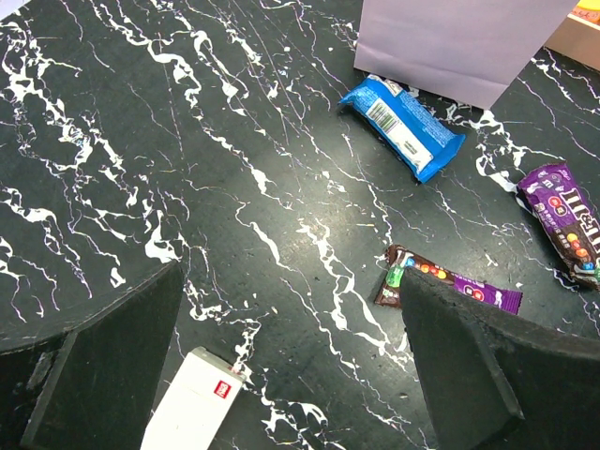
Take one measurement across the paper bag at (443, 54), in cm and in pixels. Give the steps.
Real size ~ 15.6 cm
Edges: (356, 54), (532, 54)
Apparent size = 532 - 356 = 176 px
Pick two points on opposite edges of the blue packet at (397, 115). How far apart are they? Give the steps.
Real size ~ 11.5 cm
Edges: (363, 81), (446, 163)
Apparent size = sqrt((446 - 363)**2 + (163 - 81)**2) = 117 px
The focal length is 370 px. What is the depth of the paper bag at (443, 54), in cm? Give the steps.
Depth = focal length * real size / apparent size = 370 * 15.6 / 176 = 32.8 cm
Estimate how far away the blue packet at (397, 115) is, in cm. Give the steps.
Depth = focal length * real size / apparent size = 370 * 11.5 / 117 = 36.4 cm
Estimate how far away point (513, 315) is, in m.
0.094
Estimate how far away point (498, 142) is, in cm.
38.1
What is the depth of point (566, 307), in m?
0.349
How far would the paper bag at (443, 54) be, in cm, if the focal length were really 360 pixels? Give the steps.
Depth = focal length * real size / apparent size = 360 * 15.6 / 176 = 31.9 cm
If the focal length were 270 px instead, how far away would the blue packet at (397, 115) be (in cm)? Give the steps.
Depth = focal length * real size / apparent size = 270 * 11.5 / 117 = 26.5 cm
